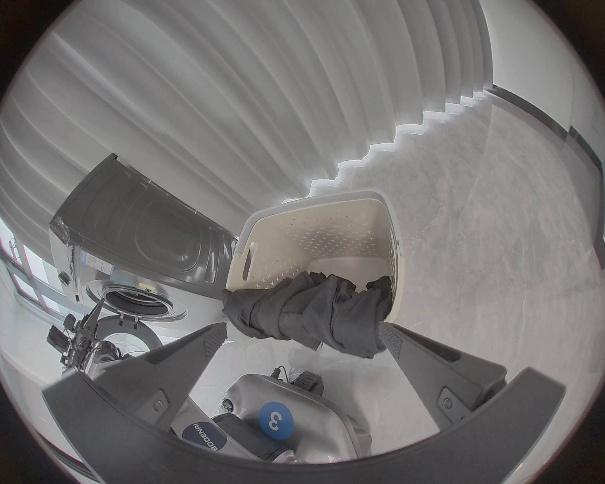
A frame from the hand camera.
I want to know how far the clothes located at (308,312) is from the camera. About 0.252 meters.
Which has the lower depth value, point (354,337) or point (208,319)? It's point (354,337).
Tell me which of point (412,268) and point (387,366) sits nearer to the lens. Should be point (387,366).
